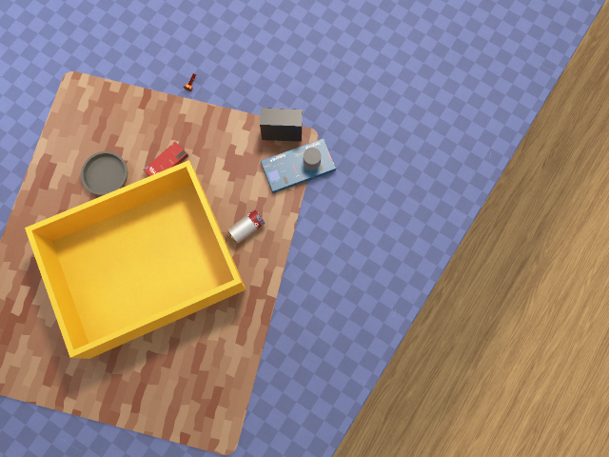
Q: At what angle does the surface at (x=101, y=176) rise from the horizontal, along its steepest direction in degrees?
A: 0°.
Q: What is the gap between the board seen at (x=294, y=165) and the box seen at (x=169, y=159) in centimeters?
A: 11.0 centimetres.
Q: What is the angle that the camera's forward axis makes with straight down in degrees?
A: 14°.
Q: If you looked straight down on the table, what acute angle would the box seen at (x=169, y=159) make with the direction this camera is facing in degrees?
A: 43°.
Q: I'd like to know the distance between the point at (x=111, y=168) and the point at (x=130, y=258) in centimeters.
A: 14.2 centimetres.
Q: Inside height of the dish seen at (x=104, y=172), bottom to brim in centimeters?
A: 0.9 centimetres.
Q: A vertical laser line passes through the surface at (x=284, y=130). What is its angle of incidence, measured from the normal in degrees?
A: 90°.
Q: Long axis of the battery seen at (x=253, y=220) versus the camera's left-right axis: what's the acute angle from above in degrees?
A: 38°.
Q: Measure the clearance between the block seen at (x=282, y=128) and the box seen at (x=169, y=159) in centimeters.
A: 11.4 centimetres.
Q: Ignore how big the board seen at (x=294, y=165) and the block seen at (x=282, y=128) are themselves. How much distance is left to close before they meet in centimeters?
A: 1.1 centimetres.
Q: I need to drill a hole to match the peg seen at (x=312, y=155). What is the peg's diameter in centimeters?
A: 2.6 centimetres.
